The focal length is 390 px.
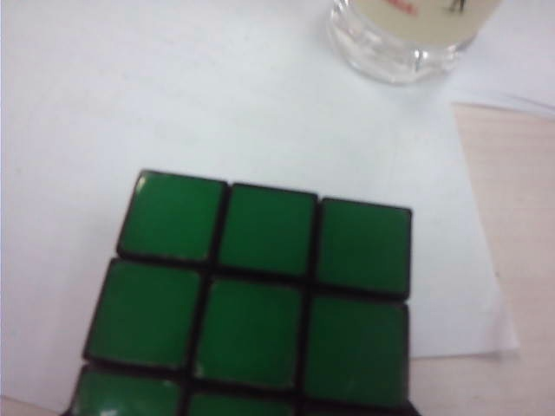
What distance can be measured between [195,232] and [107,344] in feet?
0.08

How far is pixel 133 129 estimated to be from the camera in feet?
0.48

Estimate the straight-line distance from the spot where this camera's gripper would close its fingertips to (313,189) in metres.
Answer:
0.07

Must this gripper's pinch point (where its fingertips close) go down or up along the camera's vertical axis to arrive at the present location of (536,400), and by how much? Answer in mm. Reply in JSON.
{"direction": "down", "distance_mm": 27}

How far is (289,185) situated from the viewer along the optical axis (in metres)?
0.15

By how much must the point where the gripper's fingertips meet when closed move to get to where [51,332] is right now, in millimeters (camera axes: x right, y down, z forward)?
(-60, -1, 22)

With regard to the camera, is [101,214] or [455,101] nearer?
[101,214]

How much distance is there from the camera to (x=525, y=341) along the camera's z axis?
140 mm

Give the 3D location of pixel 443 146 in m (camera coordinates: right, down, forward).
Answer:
(0.067, -0.026, 0.167)

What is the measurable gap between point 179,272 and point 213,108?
9.8 cm

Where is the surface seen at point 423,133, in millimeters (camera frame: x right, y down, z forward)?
(59, -32, 167)

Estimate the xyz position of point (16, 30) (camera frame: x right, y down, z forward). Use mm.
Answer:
(-106, -70, 154)

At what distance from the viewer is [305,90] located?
0.17 m

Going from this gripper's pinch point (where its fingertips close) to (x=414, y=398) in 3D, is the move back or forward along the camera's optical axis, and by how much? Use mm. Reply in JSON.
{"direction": "forward", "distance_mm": 32}

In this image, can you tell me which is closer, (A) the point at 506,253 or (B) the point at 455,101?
(A) the point at 506,253

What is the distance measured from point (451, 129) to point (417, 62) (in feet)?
0.11

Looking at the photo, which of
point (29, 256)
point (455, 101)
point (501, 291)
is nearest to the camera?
point (29, 256)

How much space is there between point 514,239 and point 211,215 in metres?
0.13

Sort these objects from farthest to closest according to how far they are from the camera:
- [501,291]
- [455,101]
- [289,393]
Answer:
[455,101], [501,291], [289,393]

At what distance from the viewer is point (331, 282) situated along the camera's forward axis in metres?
0.07

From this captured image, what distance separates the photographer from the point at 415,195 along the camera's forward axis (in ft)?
0.51

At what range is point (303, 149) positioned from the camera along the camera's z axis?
6.10 inches

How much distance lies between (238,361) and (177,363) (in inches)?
0.40

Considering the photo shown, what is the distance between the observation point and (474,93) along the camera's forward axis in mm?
180

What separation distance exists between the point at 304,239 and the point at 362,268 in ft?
0.04

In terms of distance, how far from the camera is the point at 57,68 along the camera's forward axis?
0.15 m
